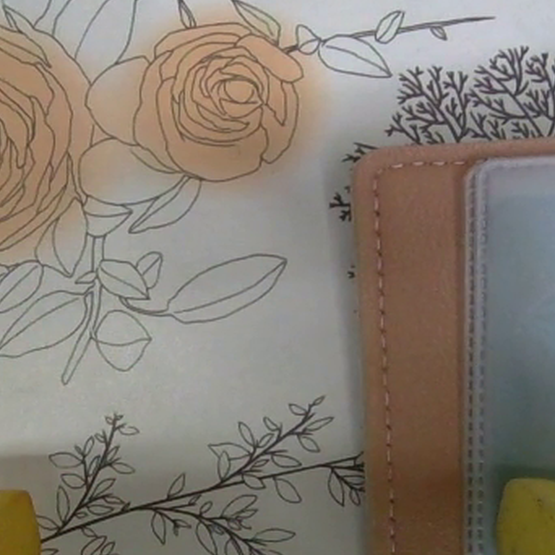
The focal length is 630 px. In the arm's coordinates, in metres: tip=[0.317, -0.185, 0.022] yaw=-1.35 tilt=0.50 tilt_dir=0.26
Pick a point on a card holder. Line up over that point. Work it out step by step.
Card holder: at (421, 383)
Going straight down, the gripper lands at: (268, 501)
Offset right in the picture ~ 0.023 m
Offset up in the picture ~ 0.019 m
Picture right, in the arm's axes = (cos(yaw), sin(yaw)) = (cos(-1.35), sin(-1.35)) = (0.219, -0.976)
Picture up, in the arm's axes = (-sin(yaw), cos(yaw)) = (0.976, 0.219)
Move = offset right * picture right + offset up * picture up = 0.023 * (0.219, -0.976) + 0.019 * (0.976, 0.219) = (0.024, -0.018) m
Goal = tip + move = (0.317, -0.185) + (0.024, -0.018) = (0.341, -0.203) m
Length of the move = sqrt(0.024**2 + (-0.018)**2) = 0.030 m
Already lined up (within 0.02 m)? 0.030 >= 0.02, so no
